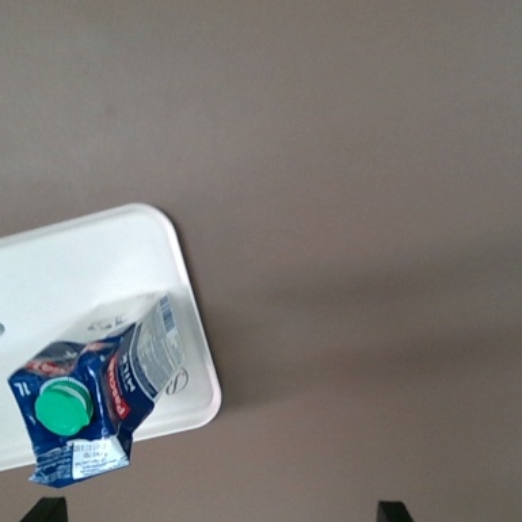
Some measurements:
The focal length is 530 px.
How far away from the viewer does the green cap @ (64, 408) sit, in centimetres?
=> 30.9 cm
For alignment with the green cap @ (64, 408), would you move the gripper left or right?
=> Left
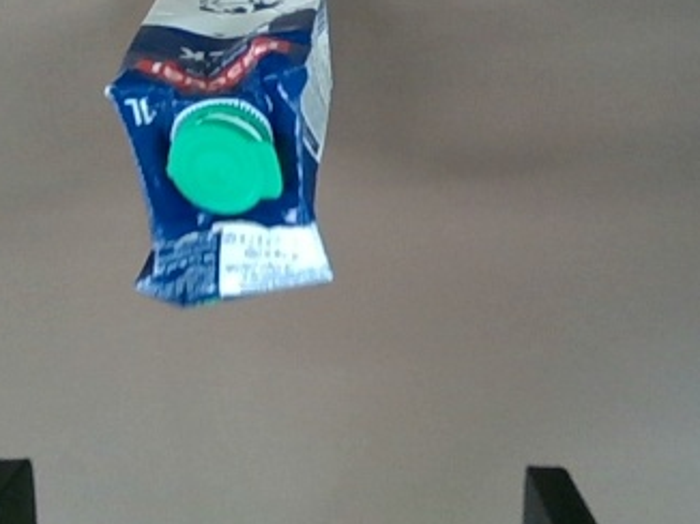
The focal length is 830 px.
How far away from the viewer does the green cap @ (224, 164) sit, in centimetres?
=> 24.5 cm
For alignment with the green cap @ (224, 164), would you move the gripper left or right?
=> Left
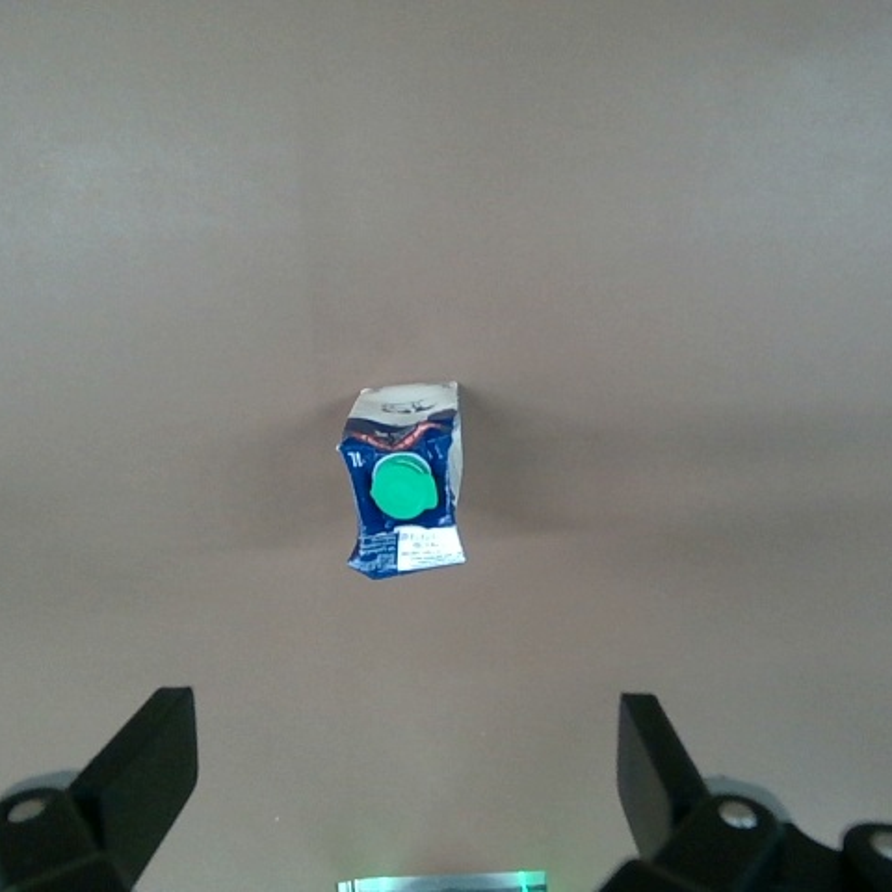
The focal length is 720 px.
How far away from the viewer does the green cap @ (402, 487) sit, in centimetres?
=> 37.1 cm
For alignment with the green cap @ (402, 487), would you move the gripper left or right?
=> Left
